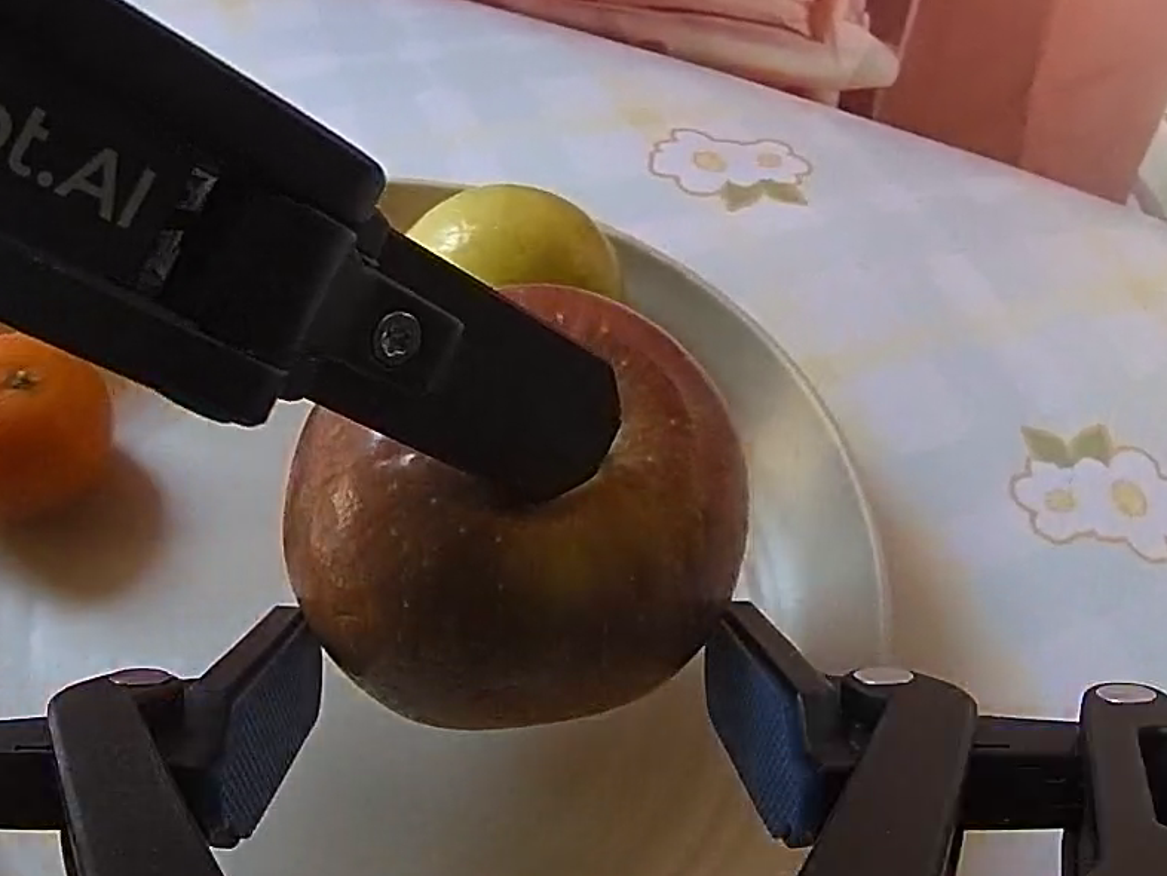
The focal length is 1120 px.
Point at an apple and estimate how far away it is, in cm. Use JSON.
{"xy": [461, 602], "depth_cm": 11.4}
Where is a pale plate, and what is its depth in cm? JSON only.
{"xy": [618, 817], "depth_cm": 17.4}
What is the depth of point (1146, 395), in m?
0.247
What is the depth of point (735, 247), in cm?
28.1
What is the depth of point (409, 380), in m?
0.100
